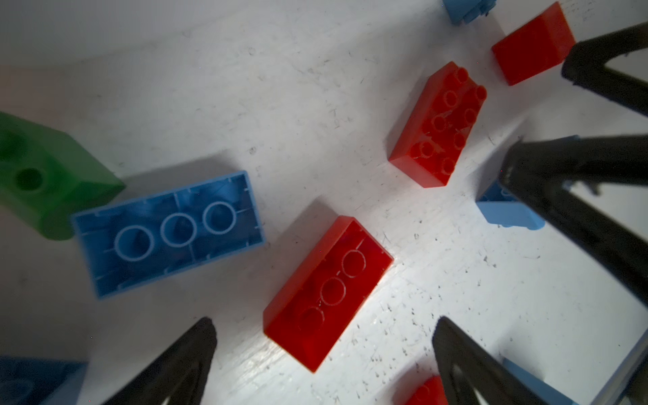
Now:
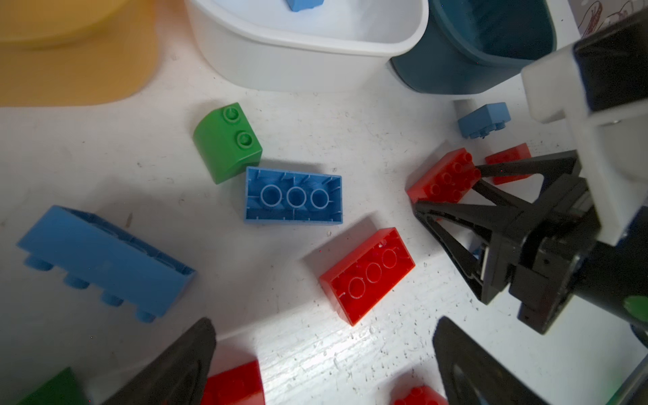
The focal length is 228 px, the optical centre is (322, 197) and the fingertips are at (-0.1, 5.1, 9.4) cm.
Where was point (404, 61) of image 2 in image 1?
out of view
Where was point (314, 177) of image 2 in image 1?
[203, 186]
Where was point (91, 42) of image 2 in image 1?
out of view
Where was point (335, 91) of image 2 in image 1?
[218, 17]
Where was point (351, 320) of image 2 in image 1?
[312, 368]
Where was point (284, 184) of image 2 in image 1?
[166, 207]
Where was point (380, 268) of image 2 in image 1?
[341, 282]
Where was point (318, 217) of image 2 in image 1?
[225, 244]
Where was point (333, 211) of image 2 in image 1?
[250, 228]
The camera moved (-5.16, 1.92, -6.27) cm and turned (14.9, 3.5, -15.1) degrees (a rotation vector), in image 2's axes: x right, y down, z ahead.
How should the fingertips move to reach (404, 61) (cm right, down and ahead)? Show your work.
In image 1: out of view, so can't triangulate
Estimated depth: about 20.8 cm
Right of the camera: about 7.5 cm
Down from the camera: about -11.6 cm
From the fingertips = (right, down, depth) - fingertips = (7.5, -11.6, 20.8) - (-0.1, 5.1, 9.4) = (7.6, -16.7, 11.4) cm
Is that point where the fingertips would close? no
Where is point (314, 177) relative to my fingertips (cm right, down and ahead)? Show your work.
In image 1: (203, 186)
Lens distortion: small
Without the rotation = (203, 186) rotated by (-14.9, -3.5, 15.1) degrees = (184, 212)
Disparity in x = 184 - 314 = -130 px
Pixels from centre = 184 - 322 = -138 px
Depth = (focal length * move right - pixels from centre * move ahead) / disparity = (228 * (-5.16) - (-138) * (-6.27)) / (-130) = (-1176.48 - 865.26) / (-130) = -2041.74 / (-130) = 15.7 cm
Right of the camera = (x - centre x) * depth / focal length = (314 - 322) * 15.7 / 228 = -0.6 cm
Down from the camera = (y - centre y) * depth / focal length = (177 - 197) * 15.7 / 228 = -1.4 cm
From the fingertips = (right, down, depth) - fingertips = (-0.6, -1.4, 15.7) - (-0.1, 5.1, 9.4) = (-0.5, -6.5, 6.3) cm
Is that point where the fingertips would close? no
